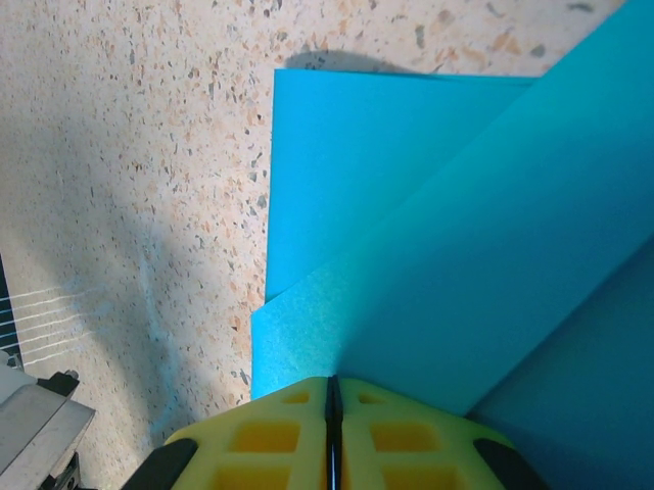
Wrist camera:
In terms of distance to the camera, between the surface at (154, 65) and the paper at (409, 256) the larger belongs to the surface at (154, 65).
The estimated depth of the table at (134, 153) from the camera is 154 mm.
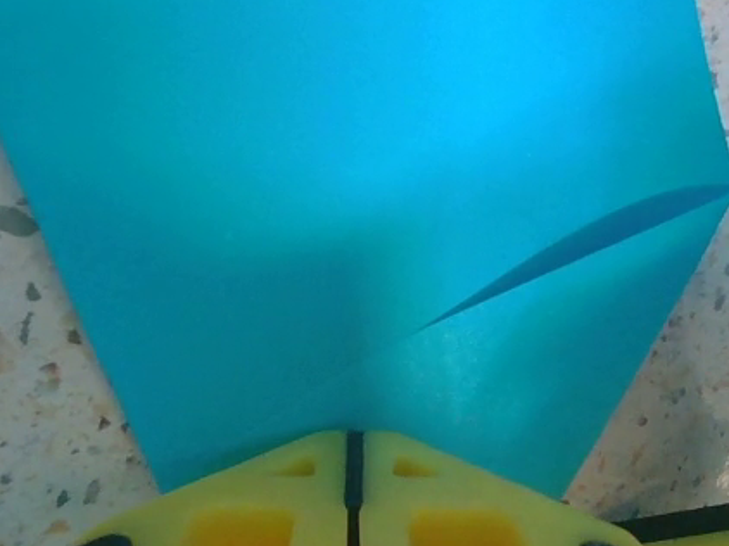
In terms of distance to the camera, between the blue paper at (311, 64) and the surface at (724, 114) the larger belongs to the surface at (724, 114).
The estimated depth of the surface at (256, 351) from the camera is 85 mm.
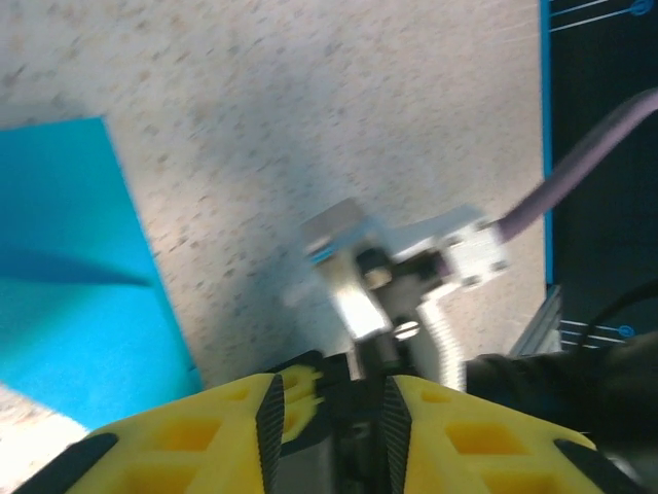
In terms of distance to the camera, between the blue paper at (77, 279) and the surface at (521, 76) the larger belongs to the surface at (521, 76).
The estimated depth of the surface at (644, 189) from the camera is 518 mm.
